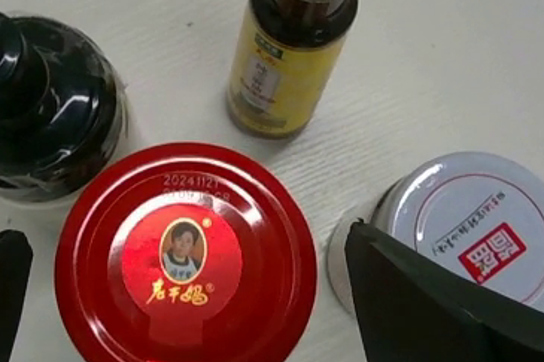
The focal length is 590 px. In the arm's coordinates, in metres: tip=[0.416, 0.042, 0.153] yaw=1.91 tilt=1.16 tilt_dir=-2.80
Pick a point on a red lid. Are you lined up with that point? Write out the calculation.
Red lid: at (184, 265)
Spot straight below the gripper: (185, 242)
Gap right in the picture ~ 0.000 m
Gap up in the picture ~ -0.006 m
Picture right, in the arm's axes = (cos(yaw), sin(yaw)) = (cos(1.91), sin(1.91)) = (-0.333, 0.943)
Picture up, in the arm's axes = (-sin(yaw), cos(yaw)) = (-0.943, -0.333)
Move = gap right * picture right + gap up * picture up = 0.000 * (-0.333, 0.943) + (-0.006) * (-0.943, -0.333) = (0.006, 0.002) m
New position = tip + move = (0.416, 0.042) + (0.006, 0.002) = (0.422, 0.044) m
Length of the move = sqrt(0.006**2 + 0.002**2) = 0.006 m
Lined up (within 0.02 m)? 0.006 < 0.02, so yes
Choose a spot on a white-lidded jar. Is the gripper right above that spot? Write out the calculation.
White-lidded jar: at (468, 209)
Spot straight below the gripper: (185, 242)
Gap right in the picture ~ 0.090 m
Gap up in the picture ~ 0.015 m
Picture right, in the arm's axes = (cos(yaw), sin(yaw)) = (cos(1.91), sin(1.91)) = (-0.333, 0.943)
Picture up, in the arm's axes = (-sin(yaw), cos(yaw)) = (-0.943, -0.333)
Move = gap right * picture right + gap up * picture up = 0.090 * (-0.333, 0.943) + 0.015 * (-0.943, -0.333) = (-0.044, 0.080) m
New position = tip + move = (0.416, 0.042) + (-0.044, 0.080) = (0.372, 0.122) m
Length of the move = sqrt((-0.044)**2 + 0.080**2) = 0.091 m
Lined up (within 0.02 m)? 0.091 >= 0.02, so no
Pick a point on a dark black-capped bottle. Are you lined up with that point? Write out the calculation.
Dark black-capped bottle: at (32, 115)
Spot straight below the gripper: (185, 242)
Gap right in the picture ~ -0.045 m
Gap up in the picture ~ 0.039 m
Picture right, in the arm's axes = (cos(yaw), sin(yaw)) = (cos(1.91), sin(1.91)) = (-0.333, 0.943)
Picture up, in the arm's axes = (-sin(yaw), cos(yaw)) = (-0.943, -0.333)
Move = gap right * picture right + gap up * picture up = -0.045 * (-0.333, 0.943) + 0.039 * (-0.943, -0.333) = (-0.022, -0.055) m
New position = tip + move = (0.416, 0.042) + (-0.022, -0.055) = (0.394, -0.013) m
Length of the move = sqrt((-0.022)**2 + (-0.055)**2) = 0.059 m
Lined up (within 0.02 m)? 0.059 >= 0.02, so no
